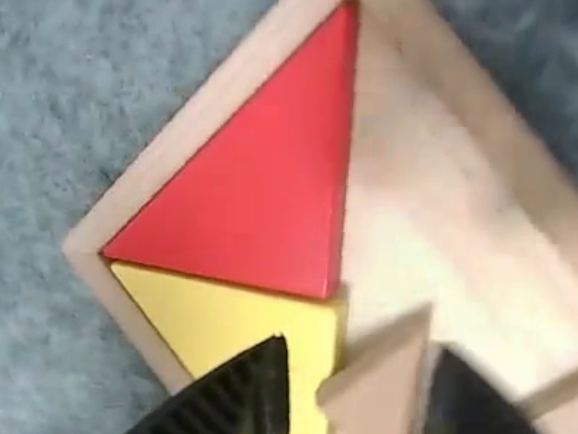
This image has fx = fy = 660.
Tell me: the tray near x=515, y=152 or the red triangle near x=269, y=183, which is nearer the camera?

Looks like the tray.

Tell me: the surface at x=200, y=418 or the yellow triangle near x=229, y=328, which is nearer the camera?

Looks like the surface at x=200, y=418.

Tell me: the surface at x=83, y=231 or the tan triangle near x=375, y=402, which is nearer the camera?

Looks like the tan triangle near x=375, y=402.

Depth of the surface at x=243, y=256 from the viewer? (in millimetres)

The depth is 178 millimetres.

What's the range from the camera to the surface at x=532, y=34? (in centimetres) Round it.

The surface at x=532, y=34 sits about 14 centimetres away.

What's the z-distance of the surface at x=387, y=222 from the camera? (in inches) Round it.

I'd say 6 inches.

